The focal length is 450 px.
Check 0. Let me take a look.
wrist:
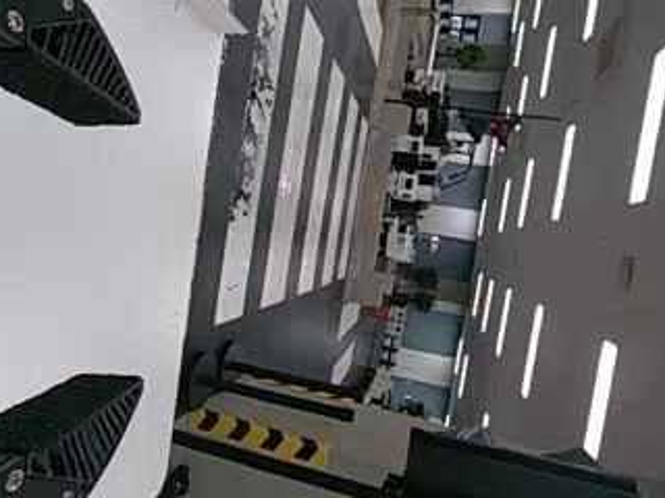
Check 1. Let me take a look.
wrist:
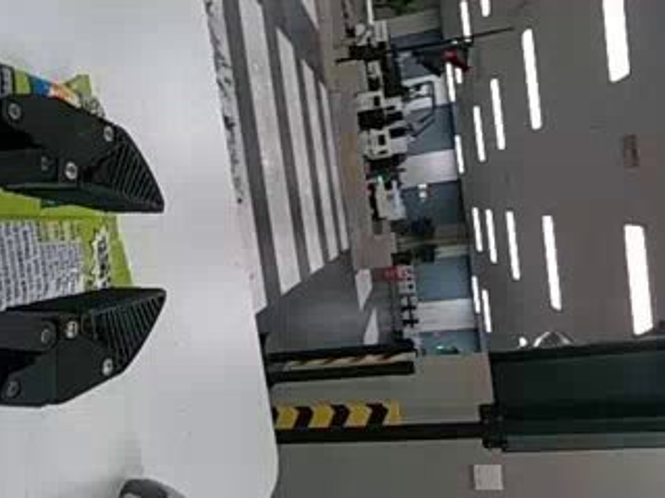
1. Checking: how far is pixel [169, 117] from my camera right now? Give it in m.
0.47 m
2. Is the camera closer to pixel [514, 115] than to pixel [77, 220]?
no
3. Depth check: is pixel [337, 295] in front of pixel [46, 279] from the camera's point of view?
no
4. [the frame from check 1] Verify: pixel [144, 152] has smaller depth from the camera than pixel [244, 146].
yes
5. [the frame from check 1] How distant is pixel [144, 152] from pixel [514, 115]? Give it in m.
7.67 m
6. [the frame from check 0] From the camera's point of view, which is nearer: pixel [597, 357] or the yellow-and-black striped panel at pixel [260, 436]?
the yellow-and-black striped panel at pixel [260, 436]
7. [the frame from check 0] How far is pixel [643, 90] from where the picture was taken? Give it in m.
4.09 m
